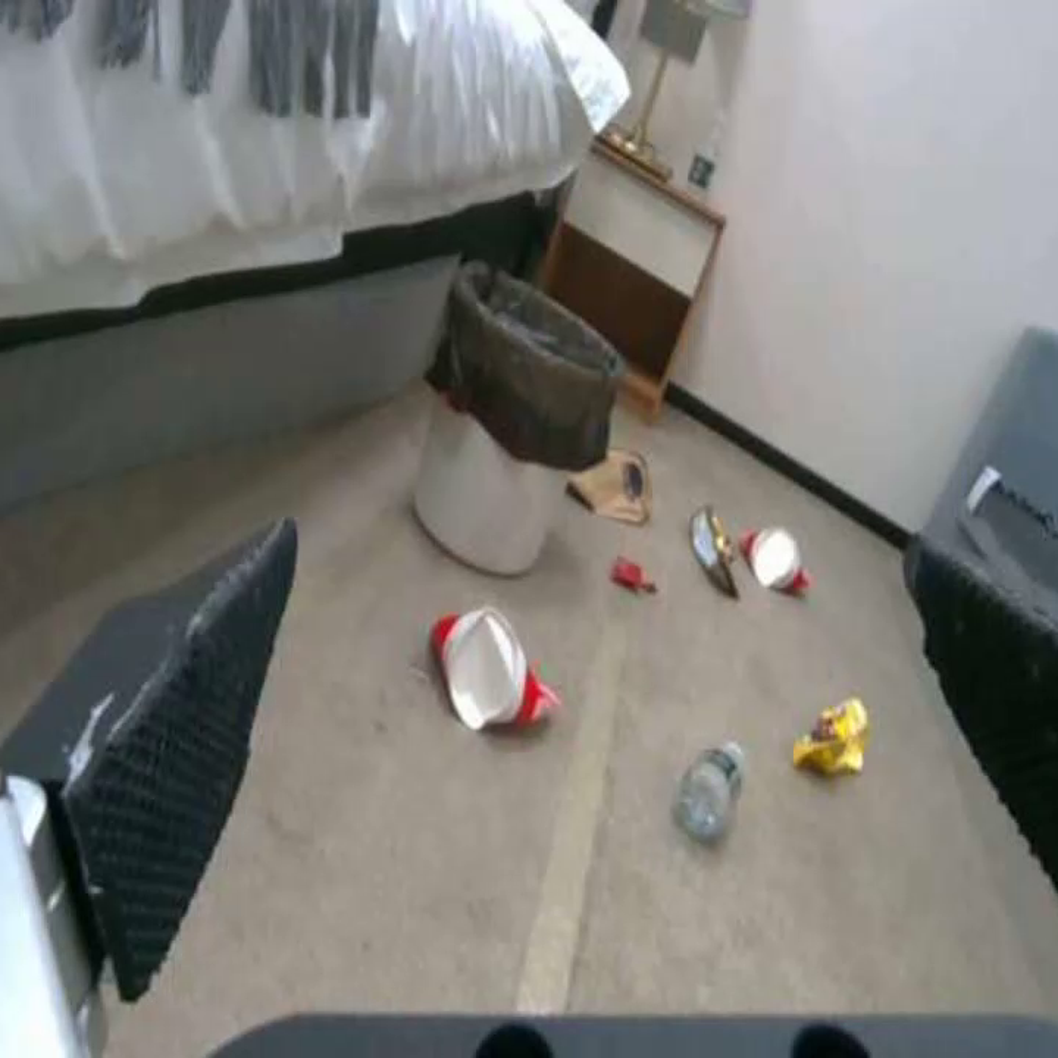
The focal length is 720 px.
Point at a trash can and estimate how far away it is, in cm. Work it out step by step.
Position in the image: (523, 372)
Endpoints: (435, 407), (608, 443)
Span in the image = sqrt((608 - 435)**2 + (443 - 407)**2) = 177 px
True span ~ 23.6 cm
Distance from the camera = focal length * true span / span in the image = 720 * 23.6 / 177 = 96.0 cm
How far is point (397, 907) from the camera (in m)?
0.577
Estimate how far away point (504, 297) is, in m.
1.083
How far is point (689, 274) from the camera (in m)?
1.764
